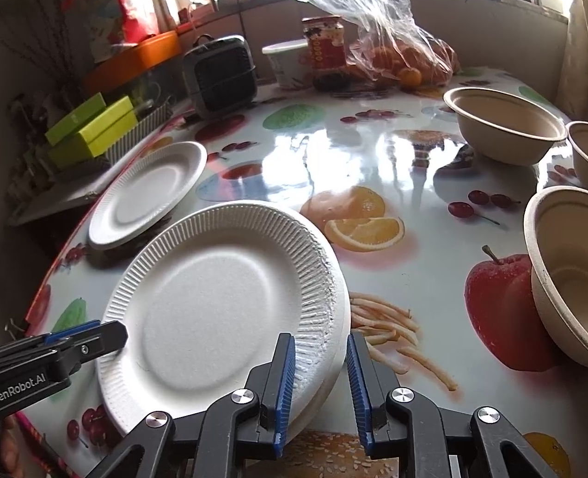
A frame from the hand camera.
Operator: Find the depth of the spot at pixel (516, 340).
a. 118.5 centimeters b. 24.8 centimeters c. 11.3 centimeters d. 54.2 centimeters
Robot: c.
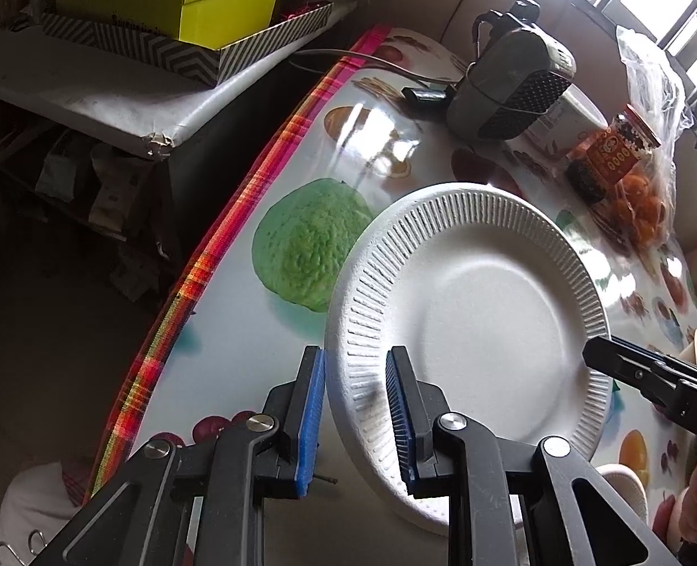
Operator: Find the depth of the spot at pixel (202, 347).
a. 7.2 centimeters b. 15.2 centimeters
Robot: b.
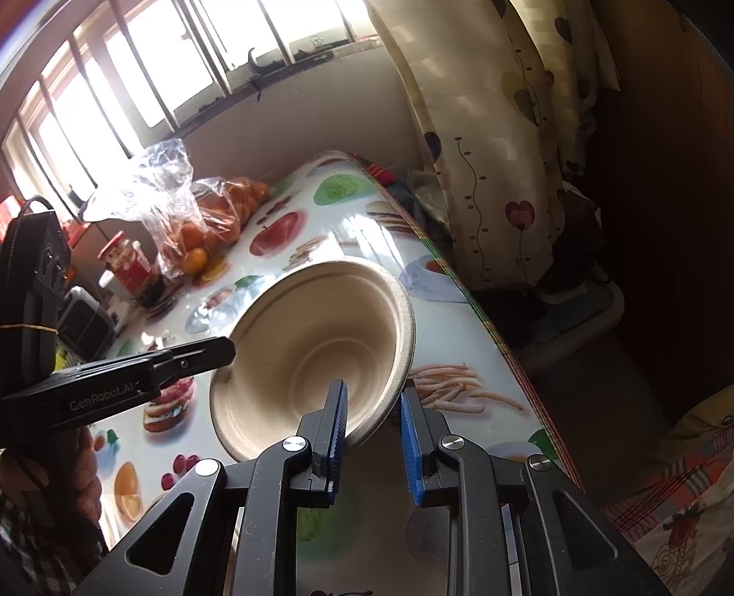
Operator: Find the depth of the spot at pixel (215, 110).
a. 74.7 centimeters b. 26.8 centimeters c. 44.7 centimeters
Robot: c.
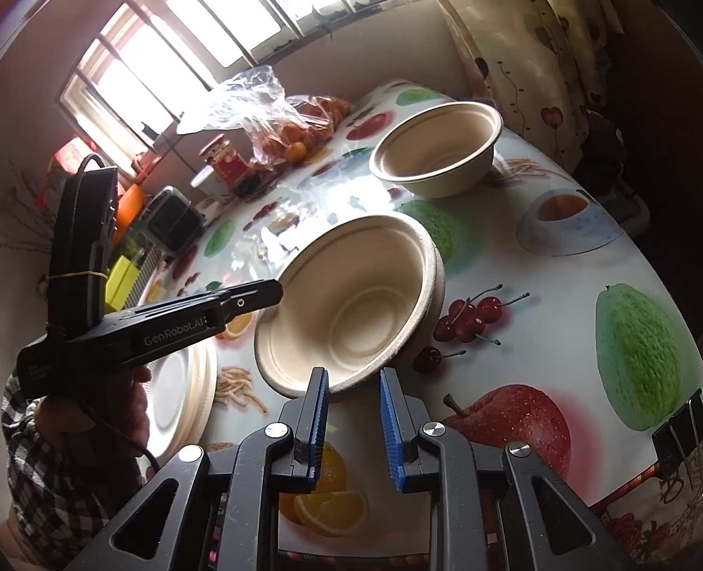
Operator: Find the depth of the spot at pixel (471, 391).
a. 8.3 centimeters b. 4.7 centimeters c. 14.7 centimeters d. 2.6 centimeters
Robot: c.
